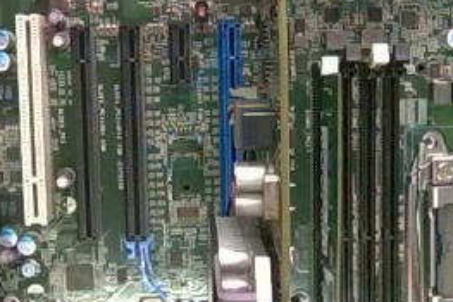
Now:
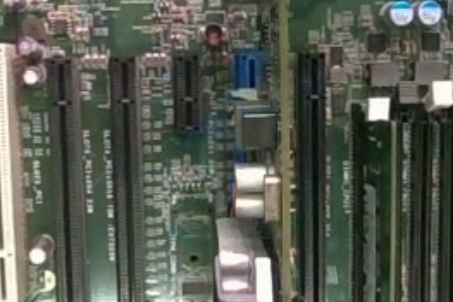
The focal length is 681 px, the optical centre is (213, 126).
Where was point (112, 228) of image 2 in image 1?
[121, 163]
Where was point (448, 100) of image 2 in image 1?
[385, 59]
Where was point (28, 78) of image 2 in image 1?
[56, 42]
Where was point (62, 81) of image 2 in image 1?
[82, 45]
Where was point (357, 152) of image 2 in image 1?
[316, 102]
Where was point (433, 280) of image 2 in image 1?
[377, 206]
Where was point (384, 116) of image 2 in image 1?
[334, 70]
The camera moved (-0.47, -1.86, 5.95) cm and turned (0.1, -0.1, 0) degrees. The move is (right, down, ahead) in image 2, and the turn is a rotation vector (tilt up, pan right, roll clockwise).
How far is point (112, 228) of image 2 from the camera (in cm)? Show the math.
In image 1: (121, 163)
Lens distortion: small
Without the rotation = (121, 163) rotated by (-0.1, 0.1, 0) degrees = (122, 164)
Disparity in y = 164 - 228 = -64 px
Pixels from centre = 164 - 126 = 38 px
Depth = (focal length * move down - pixels from centre * move ahead) / disparity = (681 * (-1.86) - 38 * 5.95) / (-64) = (-1266.66 - 226.1) / (-64) = -1492.76 / (-64) = 23.3 cm
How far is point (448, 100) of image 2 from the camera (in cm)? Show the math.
In image 1: (385, 59)
Lens distortion: small
Without the rotation = (385, 59) rotated by (-0.1, 0.1, 0) degrees = (386, 60)
Disparity in x = 386 - 448 = -62 px
Pixels from centre = 386 - 213 = 173 px
Depth = (focal length * move right - pixels from centre * move ahead) / disparity = (681 * (-0.47) - 173 * 5.95) / (-62) = (-320.07 - 1029.35) / (-62) = -1349.42 / (-62) = 21.8 cm
